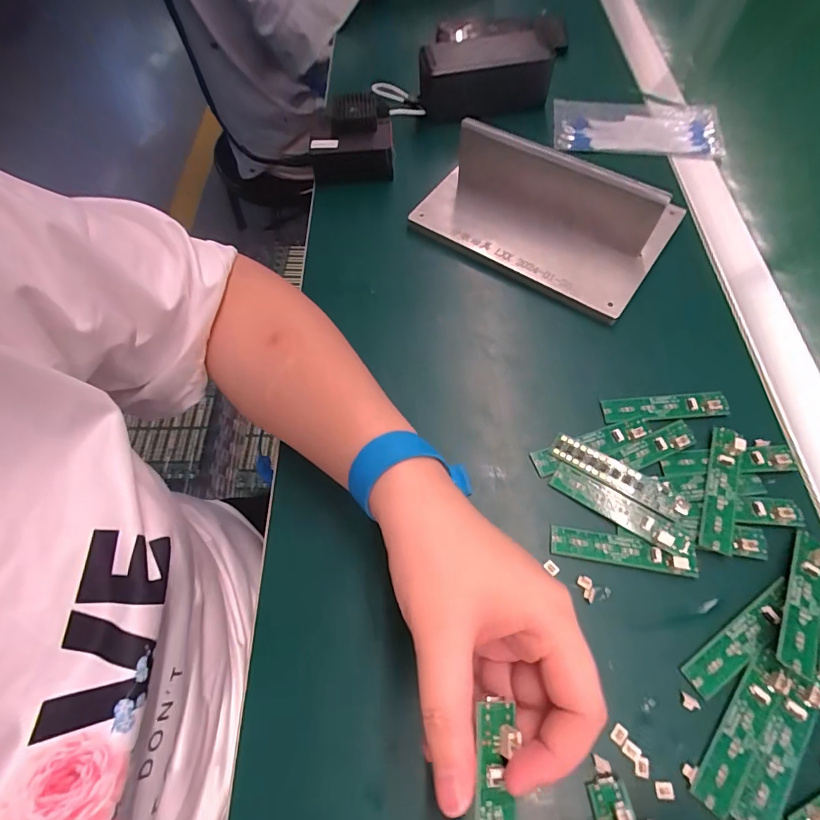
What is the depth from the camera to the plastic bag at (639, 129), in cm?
42.1
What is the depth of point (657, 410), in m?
0.290
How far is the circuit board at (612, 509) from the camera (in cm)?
26.3
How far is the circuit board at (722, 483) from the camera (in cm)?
26.2
